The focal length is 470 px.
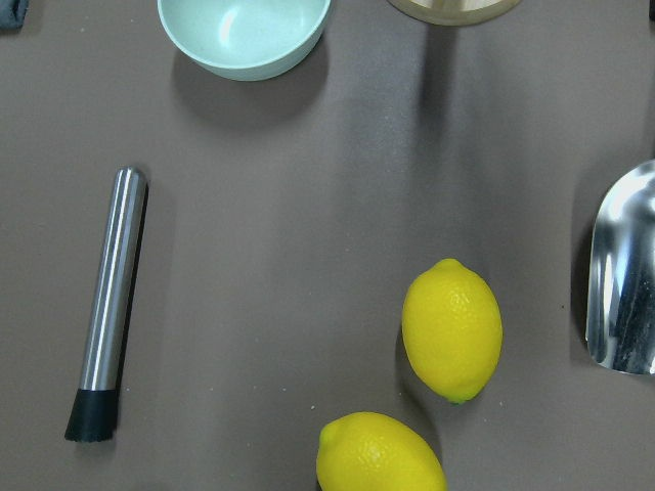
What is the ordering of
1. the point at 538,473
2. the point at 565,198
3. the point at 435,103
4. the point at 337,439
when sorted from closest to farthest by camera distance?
1. the point at 337,439
2. the point at 538,473
3. the point at 565,198
4. the point at 435,103

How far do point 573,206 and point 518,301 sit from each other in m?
0.085

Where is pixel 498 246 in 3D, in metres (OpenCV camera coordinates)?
(0.129, 0.002, 0.358)

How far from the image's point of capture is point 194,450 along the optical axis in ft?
1.145

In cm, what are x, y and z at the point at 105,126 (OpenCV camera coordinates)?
(-19.2, -10.1, 40.7)

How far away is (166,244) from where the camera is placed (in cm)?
38.1

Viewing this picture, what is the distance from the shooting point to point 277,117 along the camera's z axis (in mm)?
394

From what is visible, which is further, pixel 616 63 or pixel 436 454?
pixel 616 63

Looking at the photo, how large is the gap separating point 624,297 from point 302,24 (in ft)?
1.077

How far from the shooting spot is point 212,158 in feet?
1.288

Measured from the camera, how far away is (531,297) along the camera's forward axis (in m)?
0.349

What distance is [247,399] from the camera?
1.158ft

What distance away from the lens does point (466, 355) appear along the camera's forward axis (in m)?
0.287

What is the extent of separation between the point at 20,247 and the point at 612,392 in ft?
1.544

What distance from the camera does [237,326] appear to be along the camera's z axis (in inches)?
14.32

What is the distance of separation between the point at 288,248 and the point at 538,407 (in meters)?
0.216

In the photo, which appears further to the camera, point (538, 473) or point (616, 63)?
point (616, 63)

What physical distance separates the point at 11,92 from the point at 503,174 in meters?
0.431

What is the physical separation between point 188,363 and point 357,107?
244 millimetres

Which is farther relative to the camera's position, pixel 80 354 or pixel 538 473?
pixel 80 354

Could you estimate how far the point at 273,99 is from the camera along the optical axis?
0.398 meters

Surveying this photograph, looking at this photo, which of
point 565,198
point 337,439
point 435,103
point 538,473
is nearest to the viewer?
point 337,439

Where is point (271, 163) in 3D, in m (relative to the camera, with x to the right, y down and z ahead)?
(-0.047, -0.066, 0.387)
